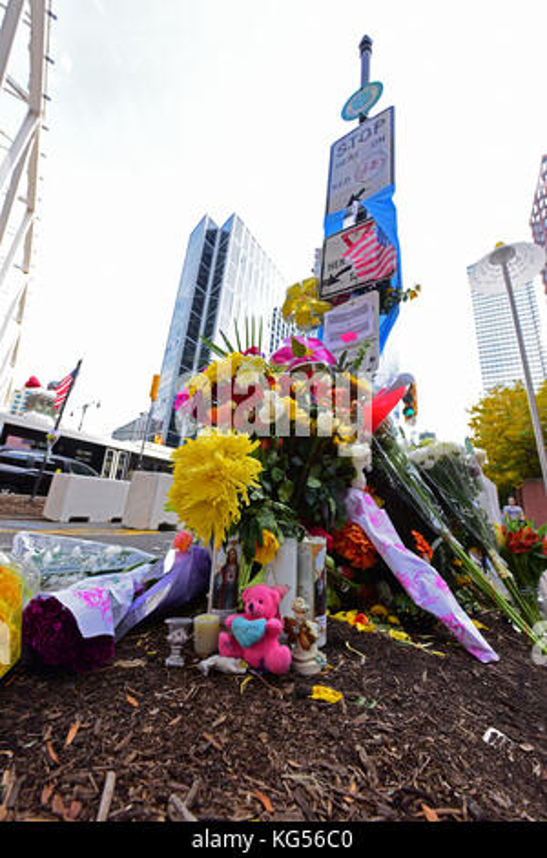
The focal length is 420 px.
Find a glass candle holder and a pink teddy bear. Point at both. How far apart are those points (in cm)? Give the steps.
Glass candle holder: pixel (177, 639), depth ~ 75.0 cm
Pink teddy bear: pixel (258, 630), depth ~ 73.5 cm
Gap in the image plane ~ 14.7 cm
Depth gap = 75.0 - 73.5 = 1.5 cm
Distance = sqrt(gap in the image plane**2 + depth gap**2) = sqrt(14.7**2 + 1.5**2) = 14.8 cm
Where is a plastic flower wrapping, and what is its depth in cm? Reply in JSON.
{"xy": [104, 603], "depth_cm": 77.4}
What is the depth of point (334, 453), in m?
1.106
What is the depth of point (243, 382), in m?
0.991
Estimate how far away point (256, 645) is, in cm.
74.6
